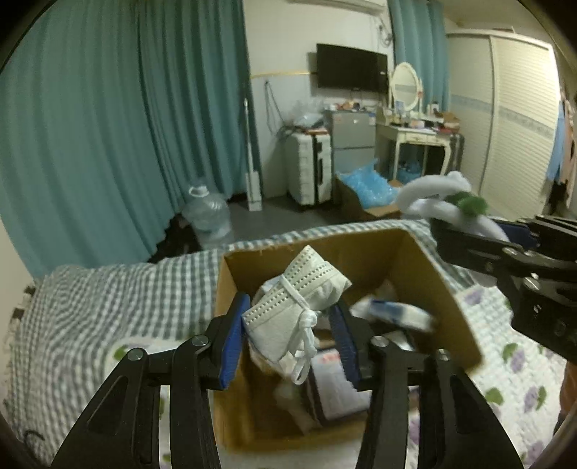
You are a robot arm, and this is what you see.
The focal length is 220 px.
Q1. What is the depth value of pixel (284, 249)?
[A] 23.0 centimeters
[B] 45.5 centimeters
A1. A

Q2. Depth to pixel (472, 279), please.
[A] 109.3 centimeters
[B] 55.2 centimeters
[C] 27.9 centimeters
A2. C

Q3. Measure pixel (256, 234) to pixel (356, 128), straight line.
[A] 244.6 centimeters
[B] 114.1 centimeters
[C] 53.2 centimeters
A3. B

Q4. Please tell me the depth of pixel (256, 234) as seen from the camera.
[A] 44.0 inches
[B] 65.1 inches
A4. B

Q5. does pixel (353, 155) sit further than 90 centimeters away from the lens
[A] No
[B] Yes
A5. B

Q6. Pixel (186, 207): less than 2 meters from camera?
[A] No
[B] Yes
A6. B

